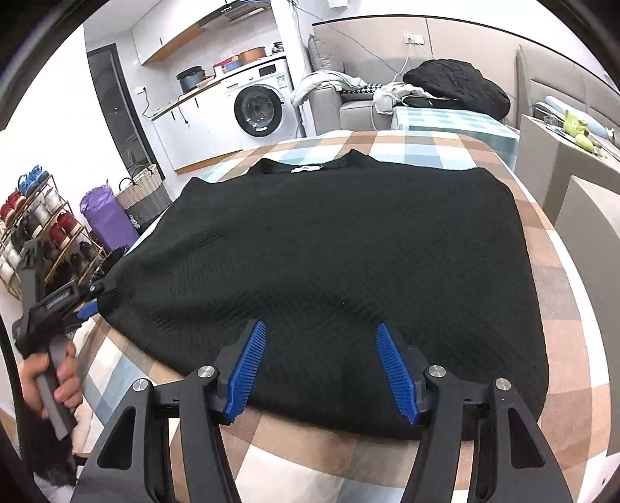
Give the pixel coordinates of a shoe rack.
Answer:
[35, 217]

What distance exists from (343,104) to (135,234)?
1929 millimetres

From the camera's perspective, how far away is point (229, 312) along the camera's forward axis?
19.9 cm

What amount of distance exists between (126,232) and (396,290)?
75.10 inches

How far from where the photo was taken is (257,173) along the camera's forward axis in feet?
1.401

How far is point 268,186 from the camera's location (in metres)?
0.357

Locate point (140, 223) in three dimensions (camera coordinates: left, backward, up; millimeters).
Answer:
(1367, -1409, 333)

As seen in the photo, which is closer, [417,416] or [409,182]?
[417,416]

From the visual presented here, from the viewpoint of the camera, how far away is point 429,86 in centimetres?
123.6

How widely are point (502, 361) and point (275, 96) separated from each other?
2.232m

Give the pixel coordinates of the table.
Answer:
(562, 310)

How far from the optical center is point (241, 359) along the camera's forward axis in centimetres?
8.4

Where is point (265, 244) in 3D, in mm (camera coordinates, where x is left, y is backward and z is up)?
(58, -249, 24)

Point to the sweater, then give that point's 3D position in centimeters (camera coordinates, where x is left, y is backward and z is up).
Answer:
(329, 240), at (-1.0, -23.5, 2.6)

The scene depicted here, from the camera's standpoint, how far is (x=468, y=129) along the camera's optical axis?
2.672ft

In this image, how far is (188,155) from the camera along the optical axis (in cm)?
254.2

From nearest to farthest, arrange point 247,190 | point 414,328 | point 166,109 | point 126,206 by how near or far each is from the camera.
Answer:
point 414,328 < point 247,190 < point 126,206 < point 166,109

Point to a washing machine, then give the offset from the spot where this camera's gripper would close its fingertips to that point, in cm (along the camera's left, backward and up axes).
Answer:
[258,110], offset (59.5, -174.6, 154.5)

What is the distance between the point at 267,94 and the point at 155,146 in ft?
6.902

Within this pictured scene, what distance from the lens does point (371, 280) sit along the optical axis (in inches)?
7.51

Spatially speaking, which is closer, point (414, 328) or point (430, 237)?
point (414, 328)
